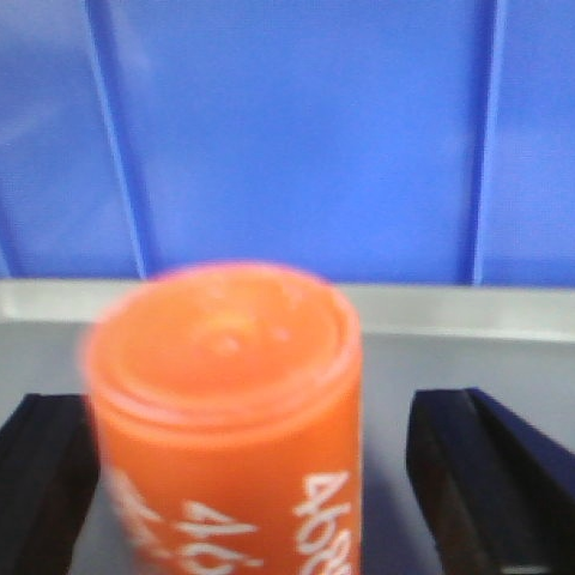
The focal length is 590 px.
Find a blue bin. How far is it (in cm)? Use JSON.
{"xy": [280, 121], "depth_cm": 21.9}
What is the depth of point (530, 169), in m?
0.213
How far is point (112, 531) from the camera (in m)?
0.165
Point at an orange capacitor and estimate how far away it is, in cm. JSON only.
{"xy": [228, 407], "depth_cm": 8.2}
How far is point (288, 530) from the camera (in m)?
0.090
